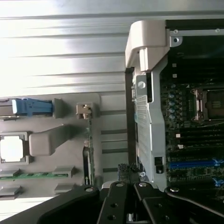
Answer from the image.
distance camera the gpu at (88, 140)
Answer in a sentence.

From the viewpoint of this photo, the gpu at (88, 140) is 11.9 inches away.

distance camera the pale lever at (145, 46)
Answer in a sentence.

From the viewpoint of this photo, the pale lever at (145, 46) is 8.3 inches away.

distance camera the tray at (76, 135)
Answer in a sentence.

From the viewpoint of this photo, the tray at (76, 135) is 14.8 inches away.

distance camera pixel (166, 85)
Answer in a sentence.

From the viewpoint of this photo, pixel (166, 85) is 14.1 inches away.

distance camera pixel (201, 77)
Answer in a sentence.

From the viewpoint of this photo, pixel (201, 77) is 14.0 inches away.

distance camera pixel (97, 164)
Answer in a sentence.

From the viewpoint of this photo, pixel (97, 164) is 14.9 inches away.

